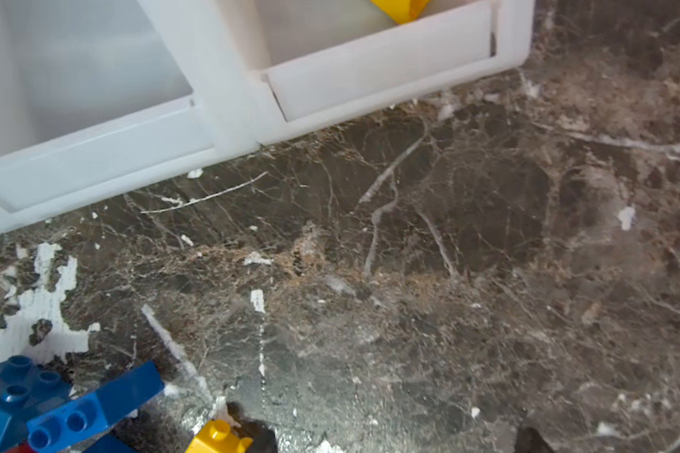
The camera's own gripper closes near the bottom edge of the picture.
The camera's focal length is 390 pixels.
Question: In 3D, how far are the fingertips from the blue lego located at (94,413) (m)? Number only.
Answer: 0.14

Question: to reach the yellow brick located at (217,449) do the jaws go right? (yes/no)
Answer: no

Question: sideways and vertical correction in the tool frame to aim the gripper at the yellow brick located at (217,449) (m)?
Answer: left 0.08 / down 0.08

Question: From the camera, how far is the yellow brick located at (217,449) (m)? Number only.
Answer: 0.18

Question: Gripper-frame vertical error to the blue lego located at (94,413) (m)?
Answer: down 0.05

